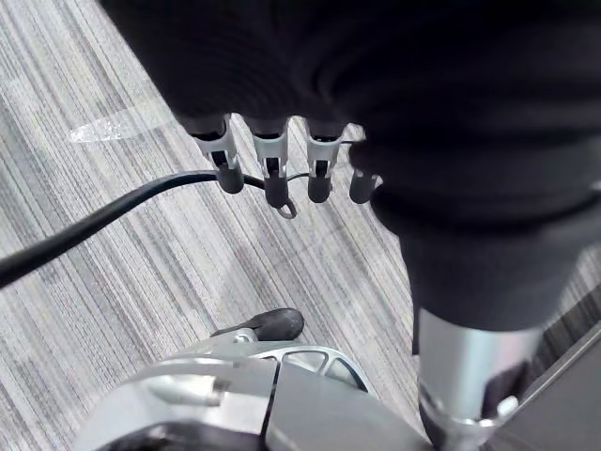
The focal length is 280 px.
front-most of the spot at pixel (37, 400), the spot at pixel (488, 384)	The spot at pixel (488, 384).
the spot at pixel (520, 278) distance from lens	6.1 cm.
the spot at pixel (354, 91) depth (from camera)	6.1 cm.
